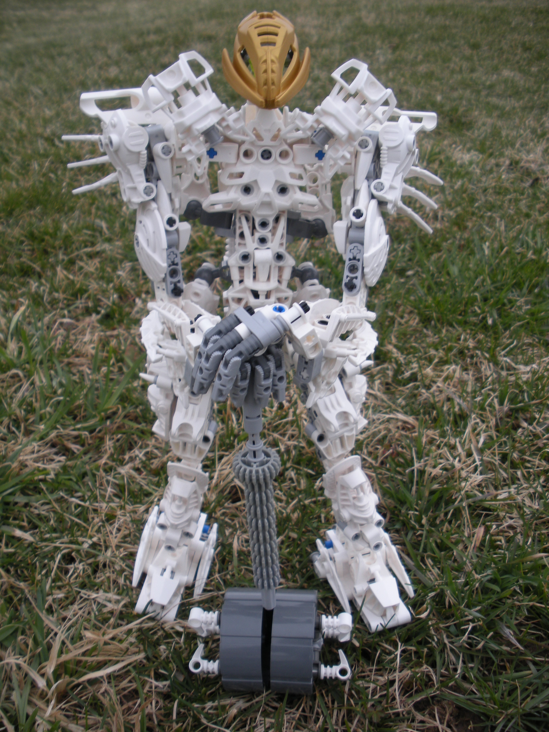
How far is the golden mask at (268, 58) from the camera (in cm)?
31.2
